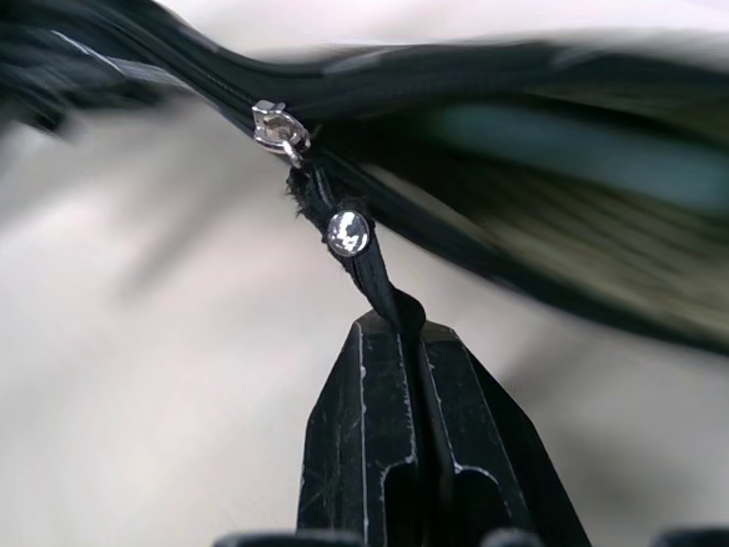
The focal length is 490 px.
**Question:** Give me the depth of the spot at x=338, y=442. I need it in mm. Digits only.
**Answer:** 63

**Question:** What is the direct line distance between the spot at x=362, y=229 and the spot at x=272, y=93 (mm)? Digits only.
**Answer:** 35

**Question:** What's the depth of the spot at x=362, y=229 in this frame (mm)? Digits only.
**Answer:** 83

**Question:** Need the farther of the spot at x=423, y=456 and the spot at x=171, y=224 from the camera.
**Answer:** spot at x=171, y=224

